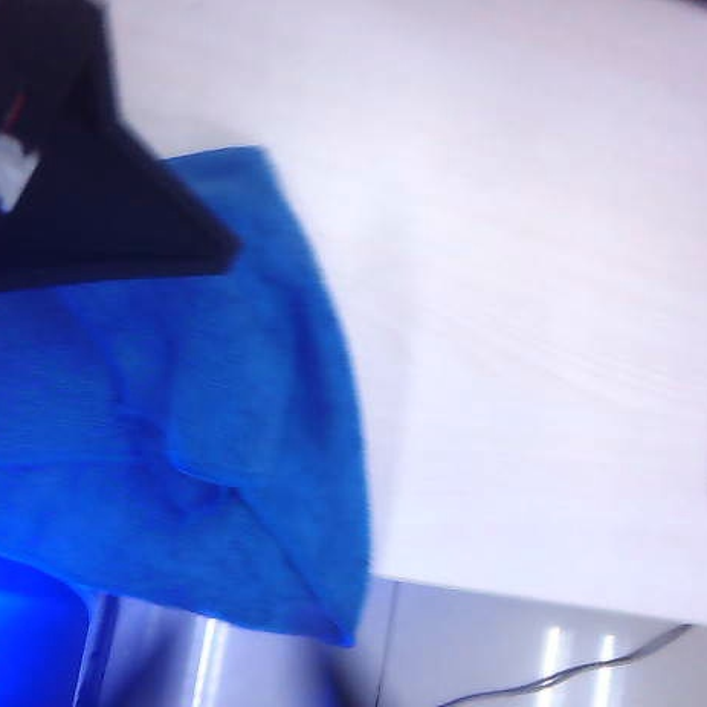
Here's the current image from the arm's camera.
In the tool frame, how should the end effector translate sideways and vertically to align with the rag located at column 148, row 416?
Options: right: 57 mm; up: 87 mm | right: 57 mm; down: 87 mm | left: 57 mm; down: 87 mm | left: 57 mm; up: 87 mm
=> left: 57 mm; down: 87 mm
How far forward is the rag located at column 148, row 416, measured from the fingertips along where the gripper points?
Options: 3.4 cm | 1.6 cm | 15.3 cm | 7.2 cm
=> 15.3 cm
